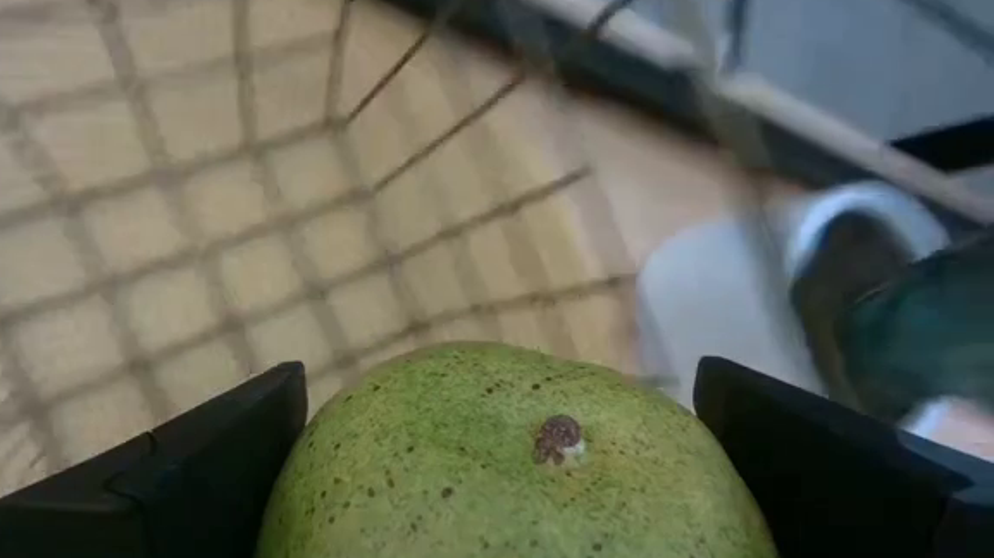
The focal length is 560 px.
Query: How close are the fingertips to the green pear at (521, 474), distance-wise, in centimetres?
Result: about 4.2 centimetres
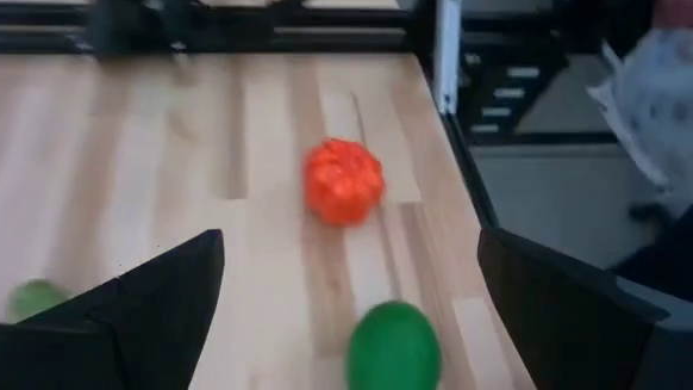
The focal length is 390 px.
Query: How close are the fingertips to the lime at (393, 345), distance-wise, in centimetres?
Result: about 18.4 centimetres
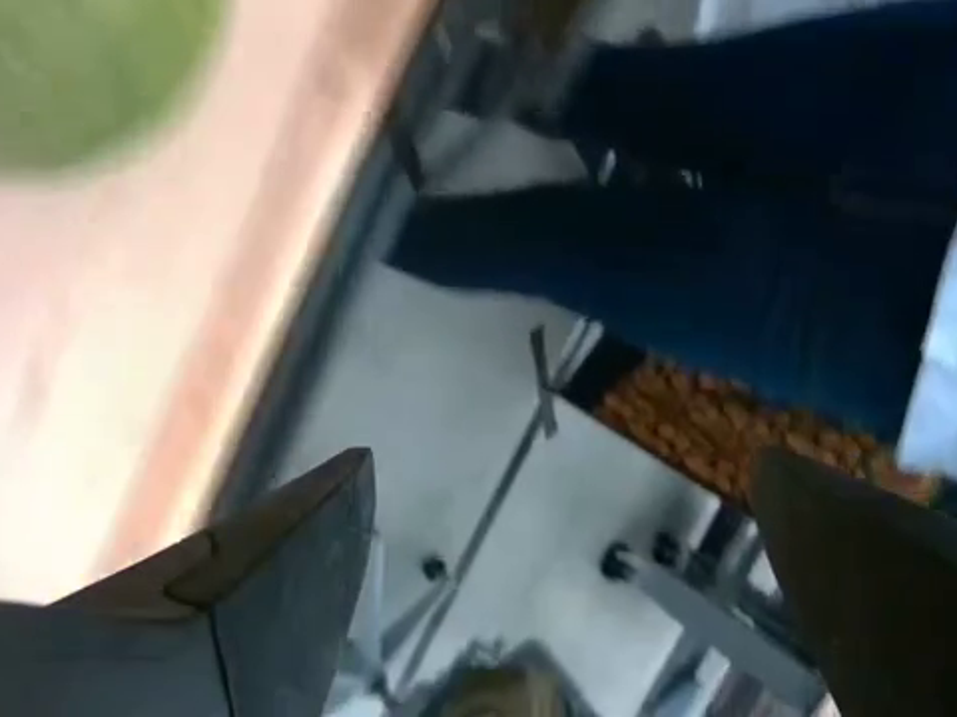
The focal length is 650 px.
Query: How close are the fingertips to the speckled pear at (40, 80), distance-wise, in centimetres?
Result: about 12.8 centimetres
